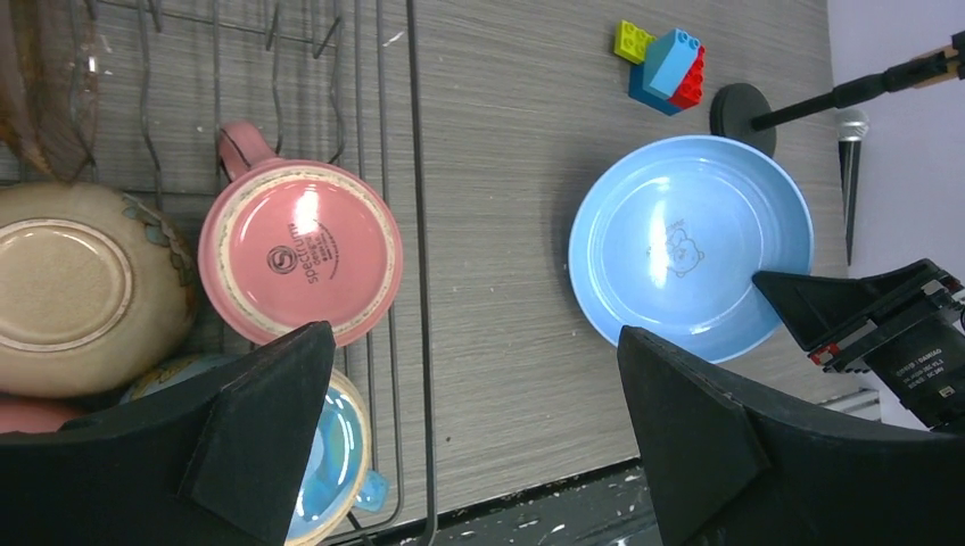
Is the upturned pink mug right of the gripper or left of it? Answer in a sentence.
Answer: In the photo, the upturned pink mug is found to the left of the gripper.
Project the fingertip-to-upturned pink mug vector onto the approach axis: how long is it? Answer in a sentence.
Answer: The along-axis distance from the fingertips to the upturned pink mug works out to 62 mm.
